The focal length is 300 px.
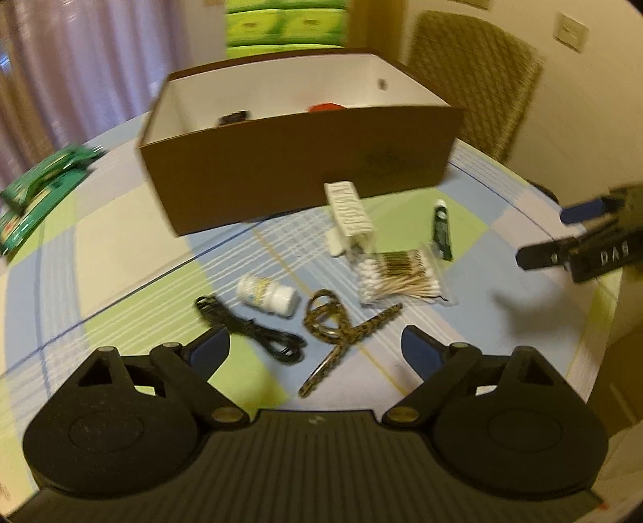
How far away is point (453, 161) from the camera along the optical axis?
401mm

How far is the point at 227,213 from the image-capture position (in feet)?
0.980

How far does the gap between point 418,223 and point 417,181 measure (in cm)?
6.1

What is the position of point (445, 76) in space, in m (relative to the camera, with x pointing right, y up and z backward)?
(0.391, 0.545, -0.731)

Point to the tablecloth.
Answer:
(120, 250)

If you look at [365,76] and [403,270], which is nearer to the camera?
[403,270]

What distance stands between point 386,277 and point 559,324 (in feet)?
0.662

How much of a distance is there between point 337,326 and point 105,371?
18.9 centimetres

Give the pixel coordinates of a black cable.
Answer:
(257,334)

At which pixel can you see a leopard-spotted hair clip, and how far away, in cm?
(342, 329), 23.2 cm

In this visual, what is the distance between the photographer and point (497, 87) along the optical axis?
0.619 meters

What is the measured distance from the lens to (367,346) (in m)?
0.231

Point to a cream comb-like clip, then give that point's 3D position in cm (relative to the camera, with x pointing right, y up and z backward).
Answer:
(348, 215), at (2.8, 3.6, -26.3)

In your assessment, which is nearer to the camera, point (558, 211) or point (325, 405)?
point (325, 405)

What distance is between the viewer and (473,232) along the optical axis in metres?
0.309

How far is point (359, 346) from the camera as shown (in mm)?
230

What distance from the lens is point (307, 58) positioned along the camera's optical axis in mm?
394

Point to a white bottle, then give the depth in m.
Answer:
[267,291], 0.236 m

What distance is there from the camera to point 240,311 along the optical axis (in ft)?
0.824

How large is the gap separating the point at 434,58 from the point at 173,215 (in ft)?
2.885

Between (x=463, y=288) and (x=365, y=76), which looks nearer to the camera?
(x=463, y=288)

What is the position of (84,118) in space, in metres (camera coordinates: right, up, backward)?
(-1.067, 0.634, -0.957)

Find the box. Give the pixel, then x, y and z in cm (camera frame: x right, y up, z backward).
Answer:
(297, 160), at (-1.8, 9.0, -27.2)
